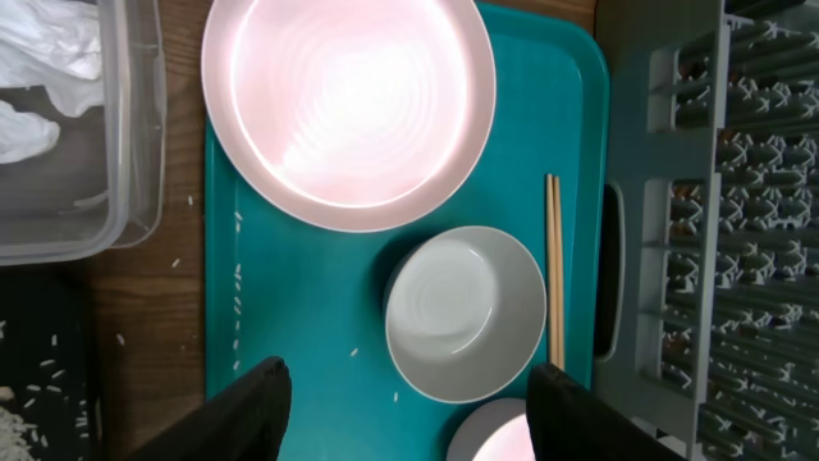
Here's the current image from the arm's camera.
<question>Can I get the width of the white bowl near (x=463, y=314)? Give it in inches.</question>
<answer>I'd say 4.5 inches.</answer>
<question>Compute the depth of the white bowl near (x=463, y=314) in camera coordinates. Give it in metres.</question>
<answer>Roughly 0.323 metres from the viewpoint.</answer>
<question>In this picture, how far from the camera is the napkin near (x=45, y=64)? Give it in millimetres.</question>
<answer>About 204 millimetres from the camera.</answer>
